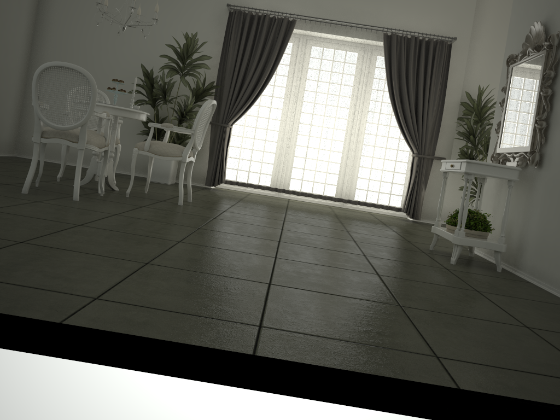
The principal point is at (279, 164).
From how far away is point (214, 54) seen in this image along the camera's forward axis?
7.13m

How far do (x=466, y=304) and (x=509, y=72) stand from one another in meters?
2.59

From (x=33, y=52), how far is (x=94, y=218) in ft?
16.8

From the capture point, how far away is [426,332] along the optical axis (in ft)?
6.27

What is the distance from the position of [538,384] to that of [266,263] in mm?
1450

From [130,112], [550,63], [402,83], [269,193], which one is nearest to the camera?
[550,63]

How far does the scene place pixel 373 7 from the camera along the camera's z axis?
704 cm

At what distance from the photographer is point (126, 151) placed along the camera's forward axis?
283 inches

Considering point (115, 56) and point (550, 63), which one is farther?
point (115, 56)

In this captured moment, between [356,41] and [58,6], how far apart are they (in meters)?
4.45

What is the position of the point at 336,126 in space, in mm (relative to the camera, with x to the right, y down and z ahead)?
(812, -547, 6991)

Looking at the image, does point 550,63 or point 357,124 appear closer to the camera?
point 550,63

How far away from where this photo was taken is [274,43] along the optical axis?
22.7 feet

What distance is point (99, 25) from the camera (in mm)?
7194

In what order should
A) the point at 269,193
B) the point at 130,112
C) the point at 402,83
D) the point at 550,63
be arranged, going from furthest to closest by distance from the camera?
1. the point at 269,193
2. the point at 402,83
3. the point at 130,112
4. the point at 550,63

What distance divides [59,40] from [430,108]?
5.54 m

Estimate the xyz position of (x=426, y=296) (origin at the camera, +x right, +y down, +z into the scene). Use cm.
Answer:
(76, 69, 250)

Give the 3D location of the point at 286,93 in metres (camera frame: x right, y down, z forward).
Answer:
(0.09, -1.04, 7.06)

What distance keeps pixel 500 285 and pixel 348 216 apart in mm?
2999

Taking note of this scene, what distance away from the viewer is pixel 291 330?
1687mm

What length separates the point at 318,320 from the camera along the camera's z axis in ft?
6.06

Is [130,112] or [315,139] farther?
[315,139]

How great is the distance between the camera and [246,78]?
6830 mm
